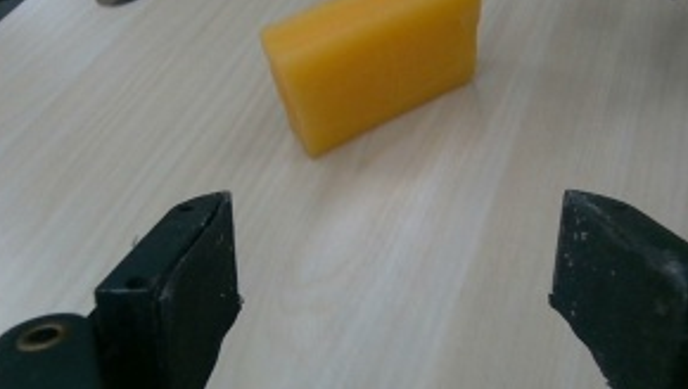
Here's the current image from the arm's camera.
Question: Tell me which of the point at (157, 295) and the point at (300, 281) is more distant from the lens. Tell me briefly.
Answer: The point at (300, 281), by depth.

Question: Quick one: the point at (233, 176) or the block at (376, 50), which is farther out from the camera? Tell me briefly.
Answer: The point at (233, 176) is more distant.

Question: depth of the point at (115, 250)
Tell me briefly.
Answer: Roughly 10.6 inches.

